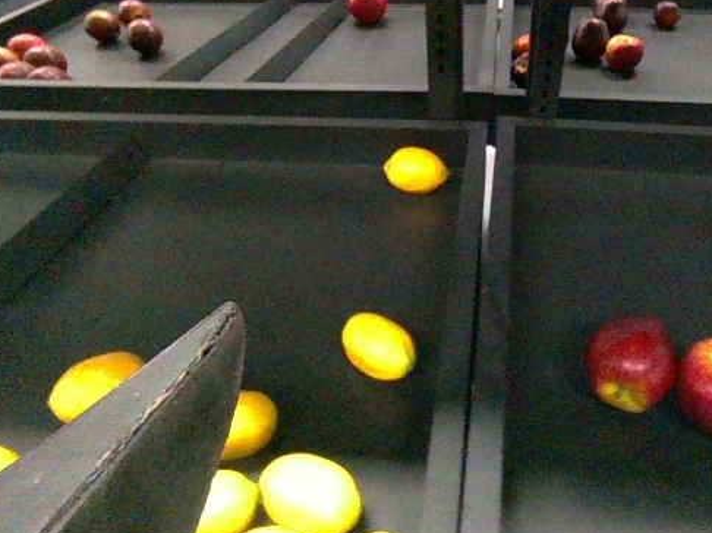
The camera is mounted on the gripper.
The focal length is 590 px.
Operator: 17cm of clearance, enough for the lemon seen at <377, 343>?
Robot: Yes.
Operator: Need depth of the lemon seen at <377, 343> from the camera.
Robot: It's roughly 21.7in from the lens.
